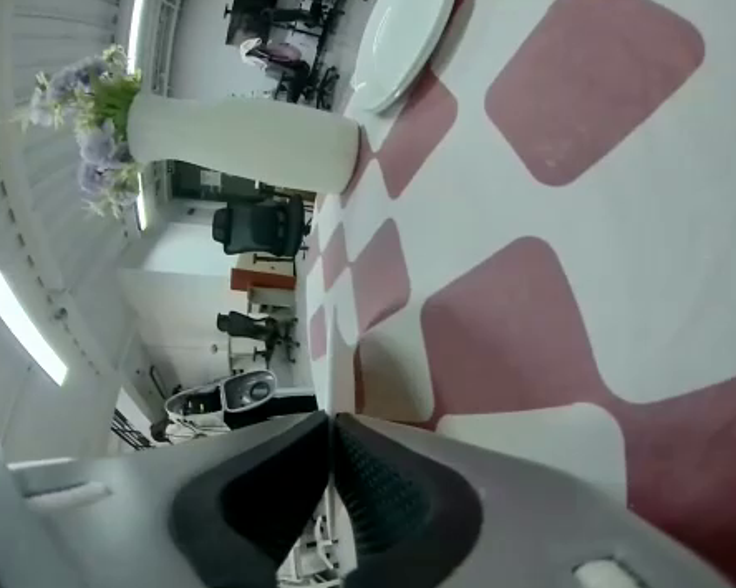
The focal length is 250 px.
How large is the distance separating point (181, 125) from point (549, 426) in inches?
12.98

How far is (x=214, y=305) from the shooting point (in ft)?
11.936

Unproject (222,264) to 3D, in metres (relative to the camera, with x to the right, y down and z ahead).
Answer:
(-2.266, -0.476, 3.533)

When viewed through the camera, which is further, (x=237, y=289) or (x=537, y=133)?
(x=237, y=289)

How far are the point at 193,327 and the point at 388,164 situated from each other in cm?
473.5

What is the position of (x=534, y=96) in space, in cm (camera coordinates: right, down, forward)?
(7.0, -7.9, 7.9)

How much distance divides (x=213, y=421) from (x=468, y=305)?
7.443 feet

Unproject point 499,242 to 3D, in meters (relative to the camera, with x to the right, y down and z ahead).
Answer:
(0.056, -0.021, 0.101)

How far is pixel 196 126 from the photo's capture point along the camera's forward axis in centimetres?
17.8

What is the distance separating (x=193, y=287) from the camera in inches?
129.98

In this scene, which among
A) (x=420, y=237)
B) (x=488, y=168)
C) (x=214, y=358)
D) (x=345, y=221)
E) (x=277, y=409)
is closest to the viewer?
(x=488, y=168)

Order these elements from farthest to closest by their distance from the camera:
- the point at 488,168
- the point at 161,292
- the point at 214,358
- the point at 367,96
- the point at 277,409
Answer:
the point at 214,358, the point at 161,292, the point at 277,409, the point at 367,96, the point at 488,168

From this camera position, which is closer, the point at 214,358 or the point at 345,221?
the point at 345,221

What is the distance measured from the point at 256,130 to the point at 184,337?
192.57 inches

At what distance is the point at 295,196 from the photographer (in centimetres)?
186.0

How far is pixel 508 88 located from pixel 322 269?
0.918 ft

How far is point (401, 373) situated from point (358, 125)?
0.817ft

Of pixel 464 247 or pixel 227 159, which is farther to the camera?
pixel 227 159

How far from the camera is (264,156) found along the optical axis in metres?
0.218

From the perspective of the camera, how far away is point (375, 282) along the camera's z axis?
0.199m

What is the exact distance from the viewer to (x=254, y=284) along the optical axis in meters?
3.565

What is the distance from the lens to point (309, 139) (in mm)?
220

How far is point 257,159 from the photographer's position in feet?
0.720
